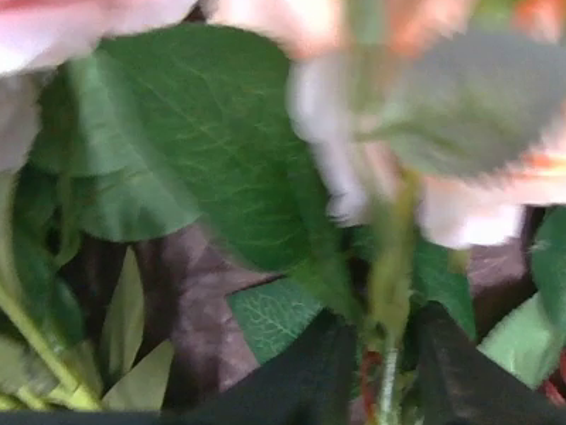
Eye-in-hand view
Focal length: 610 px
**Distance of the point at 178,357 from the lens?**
Around 17.2 cm.

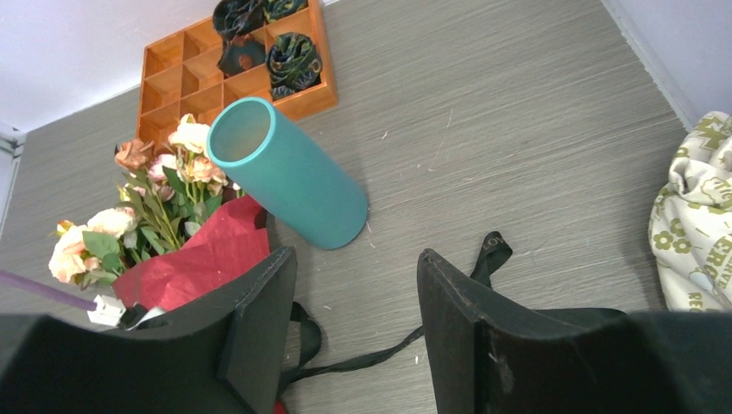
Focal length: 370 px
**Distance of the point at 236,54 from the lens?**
Around 58.5 cm.

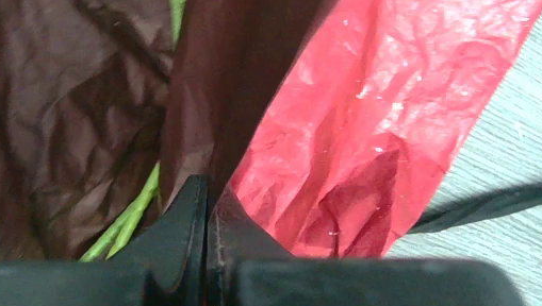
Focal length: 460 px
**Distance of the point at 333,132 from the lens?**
Around 20.1 cm.

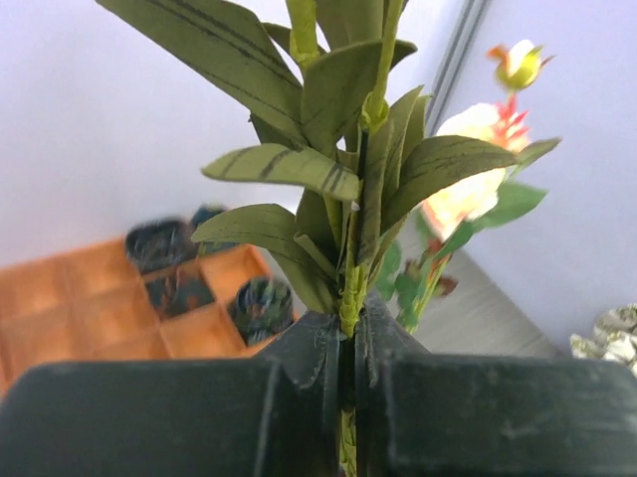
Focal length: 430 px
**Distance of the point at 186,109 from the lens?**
Around 57.8 cm.

